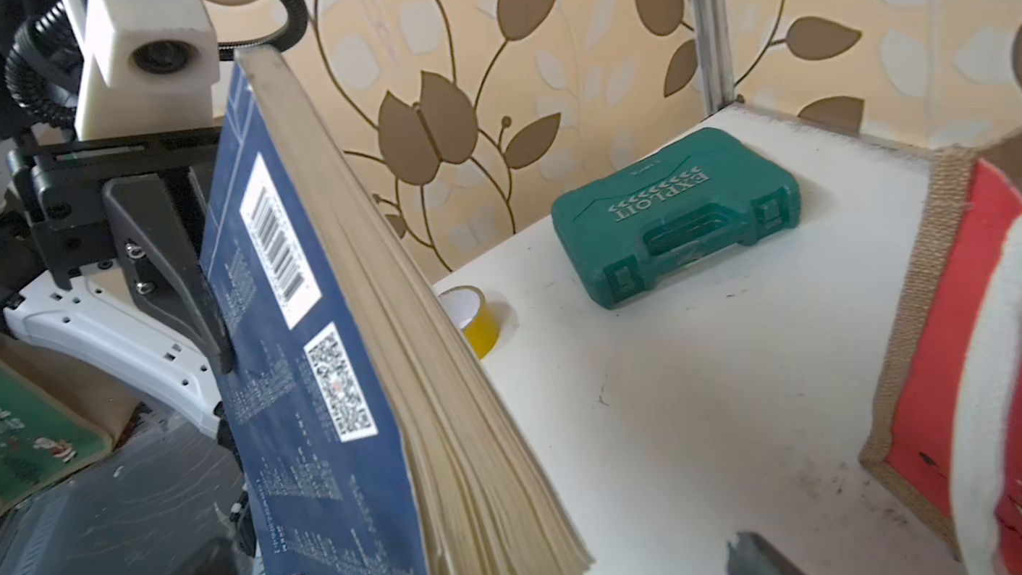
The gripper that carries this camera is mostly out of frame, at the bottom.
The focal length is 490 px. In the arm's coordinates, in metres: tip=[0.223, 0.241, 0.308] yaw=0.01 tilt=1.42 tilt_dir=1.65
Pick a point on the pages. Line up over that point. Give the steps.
Pages: at (480, 563)
Spot straight below the gripper: below the picture
Offset right in the picture ≈ -0.008 m
Offset up in the picture ≈ 0.013 m
Picture right, in the arm's axes = (cos(yaw), sin(yaw)) = (cos(0.01), sin(0.01)) = (1.000, 0.010)
Picture up, in the arm's axes = (-sin(yaw), cos(yaw)) = (-0.010, 1.000)
Move = offset right × picture right + offset up × picture up = -0.008 × (1.000, 0.010) + 0.013 × (-0.010, 1.000) = (-0.008, 0.013) m
Goal = tip + move = (0.223, 0.241) + (-0.008, 0.013) = (0.215, 0.254) m
Length of the move = √((-0.008)² + 0.013²) = 0.015 m
Lined up before moving (within 0.02 m)? 0.015 < 0.02, so yes
